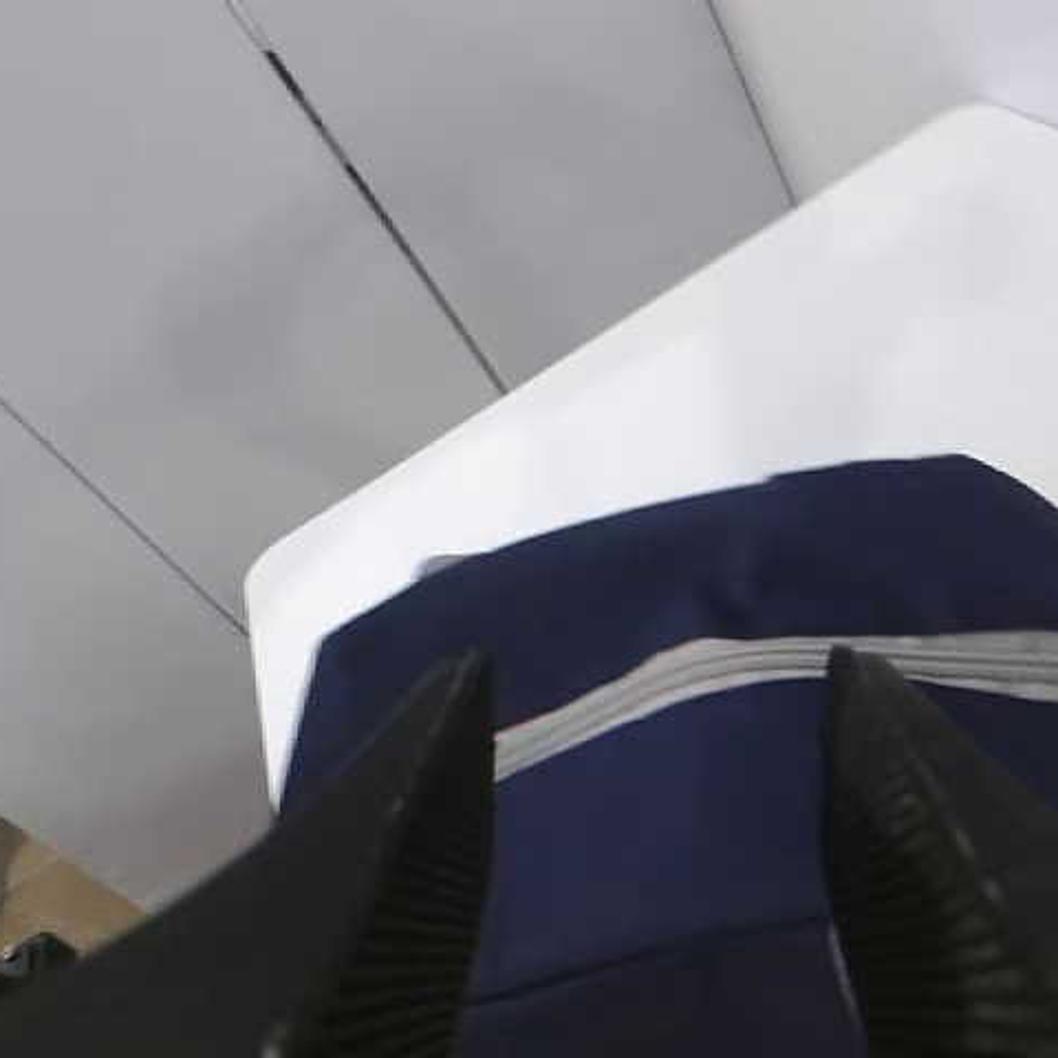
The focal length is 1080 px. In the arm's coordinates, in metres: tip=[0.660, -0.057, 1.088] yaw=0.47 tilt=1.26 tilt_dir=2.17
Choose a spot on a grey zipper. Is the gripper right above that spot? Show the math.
Grey zipper: pixel (776, 657)
Going straight down, the gripper lands: below the image
Gap right in the image ≈ -0.003 m
Gap up in the image ≈ 0.065 m
Image right, in the arm's axes = (cos(yaw), sin(yaw)) = (cos(0.47), sin(0.47)) = (0.892, 0.453)
Image up, in the arm's axes = (-sin(yaw), cos(yaw)) = (-0.453, 0.892)
Move = gap right * image right + gap up * image up = -0.003 * (0.892, 0.453) + 0.065 * (-0.453, 0.892) = (-0.032, 0.057) m
New position = tip + move = (0.660, -0.057) + (-0.032, 0.057) = (0.628, 0.000) m
Length of the move = sqrt((-0.032)^2 + 0.057^2) = 0.065 m
Lined up (within 0.02 m)? 0.065 >= 0.02, so no
